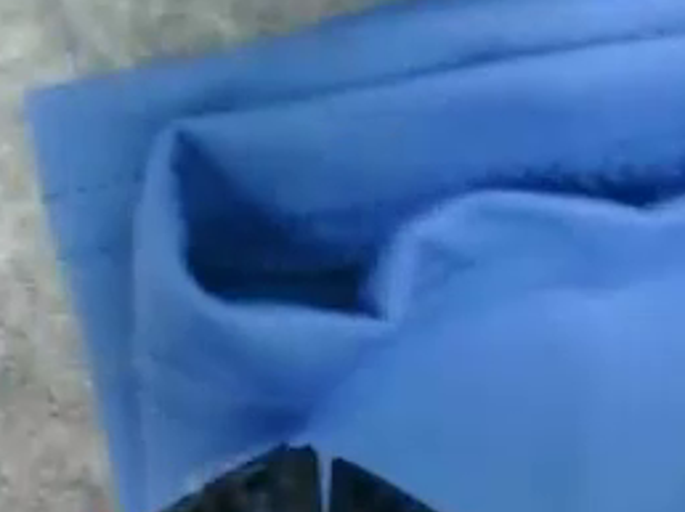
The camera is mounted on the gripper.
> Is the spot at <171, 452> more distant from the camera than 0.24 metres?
No
